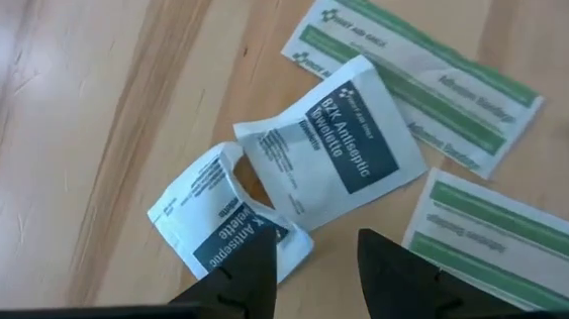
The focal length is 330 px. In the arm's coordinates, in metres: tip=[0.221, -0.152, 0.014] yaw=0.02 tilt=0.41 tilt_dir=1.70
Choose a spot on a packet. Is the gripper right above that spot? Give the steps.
Packet: pixel (205, 216)
Spot straight below the gripper: (319, 237)
Error right in the image ≈ -0.043 m
Error up in the image ≈ 0.008 m
Image right, in the arm's axes = (cos(yaw), sin(yaw)) = (cos(0.02), sin(0.02)) = (1.000, 0.020)
Image up, in the arm's axes = (-sin(yaw), cos(yaw)) = (-0.020, 1.000)
Move = error right × image right + error up × image up = -0.043 × (1.000, 0.020) + 0.008 × (-0.020, 1.000) = (-0.043, 0.007) m
Goal = tip + move = (0.221, -0.152) + (-0.043, 0.007) = (0.178, -0.145) m
Length of the move = √((-0.043)² + 0.007²) = 0.044 m
Lined up (within 0.02 m)? 0.044 ≥ 0.02, so no
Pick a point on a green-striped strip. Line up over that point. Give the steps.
Green-striped strip: pixel (431, 247)
Spot straight below the gripper: (319, 237)
Error right in the image ≈ 0.040 m
Error up in the image ≈ -0.003 m
Image right, in the arm's axes = (cos(yaw), sin(yaw)) = (cos(0.02), sin(0.02)) = (1.000, 0.020)
Image up, in the arm's axes = (-sin(yaw), cos(yaw)) = (-0.020, 1.000)
Move = error right × image right + error up × image up = 0.040 × (1.000, 0.020) + (-0.003) × (-0.020, 1.000) = (0.040, -0.002) m
Goal = tip + move = (0.221, -0.152) + (0.040, -0.002) = (0.261, -0.154) m
Length of the move = √(0.040² + (-0.002)²) = 0.040 m
Lined up before moving (within 0.02 m)? 0.040 ≥ 0.02, so no
